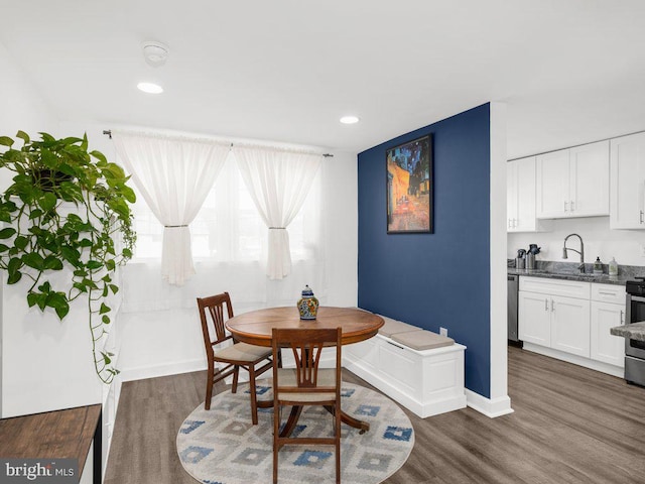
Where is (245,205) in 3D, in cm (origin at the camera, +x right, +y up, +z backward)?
(-86, 41, -425)

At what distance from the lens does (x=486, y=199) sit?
10.1 feet

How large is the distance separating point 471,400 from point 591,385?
4.67 feet

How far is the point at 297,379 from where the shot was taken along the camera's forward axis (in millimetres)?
2346

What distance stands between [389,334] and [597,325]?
237 cm

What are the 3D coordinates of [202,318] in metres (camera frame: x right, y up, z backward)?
(-0.98, -0.62, -3.13)

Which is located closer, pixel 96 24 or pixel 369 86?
pixel 96 24

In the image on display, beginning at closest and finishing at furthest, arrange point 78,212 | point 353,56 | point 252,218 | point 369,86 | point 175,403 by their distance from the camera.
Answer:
point 78,212, point 353,56, point 369,86, point 175,403, point 252,218

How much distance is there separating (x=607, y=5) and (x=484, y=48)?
576 mm

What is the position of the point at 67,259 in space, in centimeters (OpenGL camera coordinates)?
(-106, -7, -159)

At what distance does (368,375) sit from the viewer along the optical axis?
3748 mm

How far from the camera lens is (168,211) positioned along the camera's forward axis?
3791mm

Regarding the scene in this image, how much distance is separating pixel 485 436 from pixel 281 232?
8.86ft

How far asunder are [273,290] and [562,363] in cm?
339

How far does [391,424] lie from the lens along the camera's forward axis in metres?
2.90

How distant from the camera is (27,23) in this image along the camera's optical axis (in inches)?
76.5

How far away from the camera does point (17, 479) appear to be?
3.59 ft

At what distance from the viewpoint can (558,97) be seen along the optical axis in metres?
2.96

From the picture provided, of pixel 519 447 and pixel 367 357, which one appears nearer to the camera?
pixel 519 447

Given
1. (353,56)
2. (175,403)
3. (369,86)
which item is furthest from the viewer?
(175,403)

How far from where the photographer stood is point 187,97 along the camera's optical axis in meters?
2.96

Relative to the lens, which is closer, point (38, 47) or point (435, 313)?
point (38, 47)

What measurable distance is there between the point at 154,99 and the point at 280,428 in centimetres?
270
